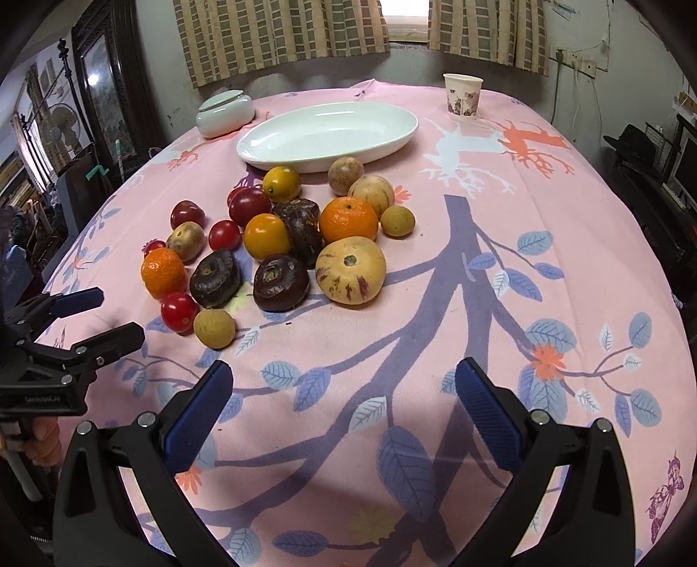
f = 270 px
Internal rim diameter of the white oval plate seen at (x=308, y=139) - 9.5 inches
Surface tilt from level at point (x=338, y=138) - 0°
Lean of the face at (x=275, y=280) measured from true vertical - 80°
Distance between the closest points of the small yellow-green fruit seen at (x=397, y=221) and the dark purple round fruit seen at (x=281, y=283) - 2.9 inches
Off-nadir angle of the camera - 38°
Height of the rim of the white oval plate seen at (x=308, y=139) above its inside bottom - 1.2 inches
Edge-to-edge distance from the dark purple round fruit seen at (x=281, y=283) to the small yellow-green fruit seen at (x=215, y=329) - 0.8 inches
